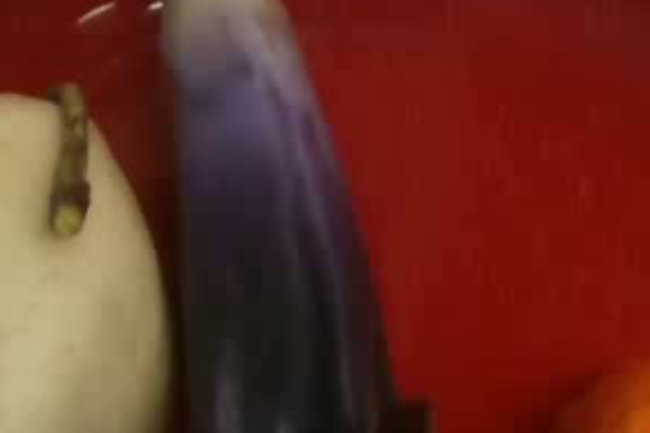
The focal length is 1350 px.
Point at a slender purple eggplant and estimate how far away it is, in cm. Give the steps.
Position in the image: (285, 353)
Endpoints: (181, 242), (356, 232)
Apparent size = √((356 - 181)² + (242 - 232)²) = 175 px
True size ≈ 2.9 cm
Distance = focal length × true size / apparent size = 1350 × 2.9 / 175 = 22.4 cm
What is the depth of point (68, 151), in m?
0.217
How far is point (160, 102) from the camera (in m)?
0.260
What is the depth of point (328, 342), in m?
0.218
